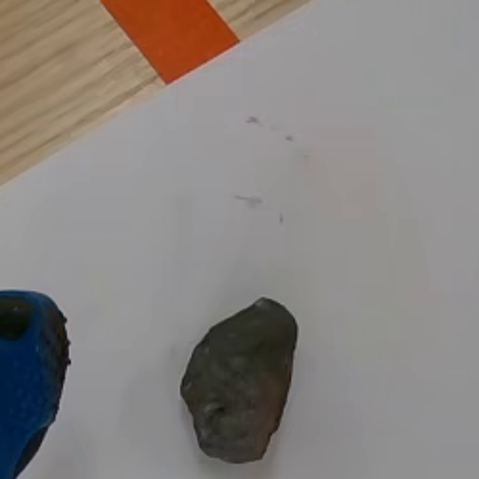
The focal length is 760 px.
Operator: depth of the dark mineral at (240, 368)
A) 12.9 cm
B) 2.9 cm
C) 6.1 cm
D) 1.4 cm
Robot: A
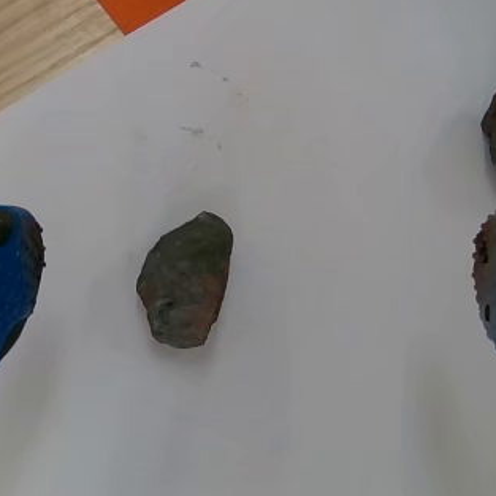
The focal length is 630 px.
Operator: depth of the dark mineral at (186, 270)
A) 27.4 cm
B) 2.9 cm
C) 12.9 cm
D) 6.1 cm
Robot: C
